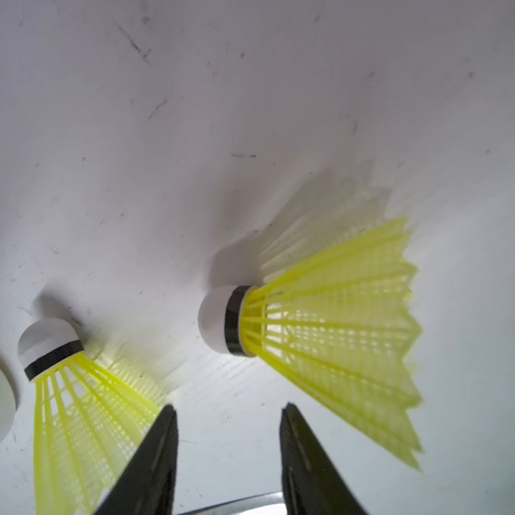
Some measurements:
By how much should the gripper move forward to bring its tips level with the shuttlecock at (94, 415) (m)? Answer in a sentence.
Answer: Ignoring sideways offset, the shuttlecock at (94, 415) is ahead of the fingertips along the gripper's axis by 0.024 metres.
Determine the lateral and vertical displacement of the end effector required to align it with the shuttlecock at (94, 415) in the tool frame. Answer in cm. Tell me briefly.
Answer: Shift 5.9 centimetres left and 3.1 centimetres down.
